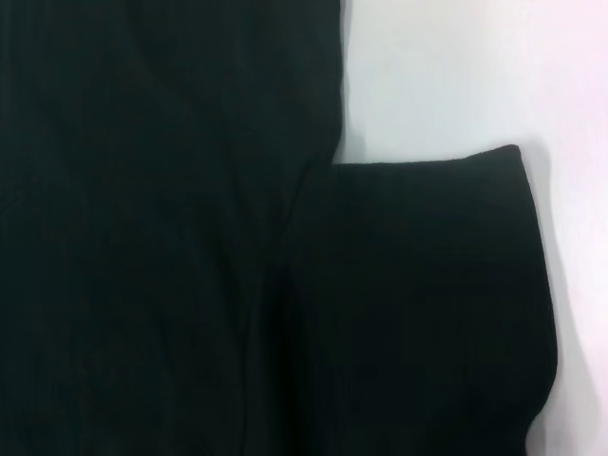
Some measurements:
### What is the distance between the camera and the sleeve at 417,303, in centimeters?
21.6 cm

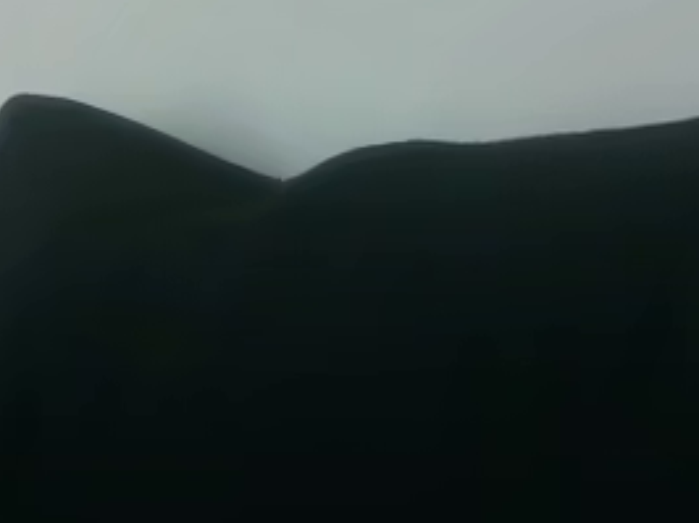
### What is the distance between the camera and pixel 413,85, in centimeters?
32.9 cm

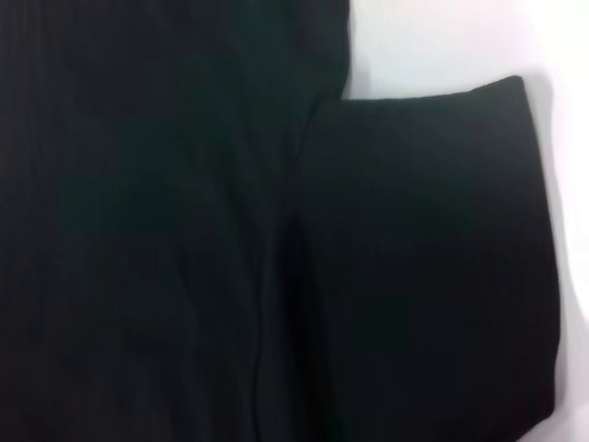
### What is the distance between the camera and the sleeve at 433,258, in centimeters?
21.3 cm

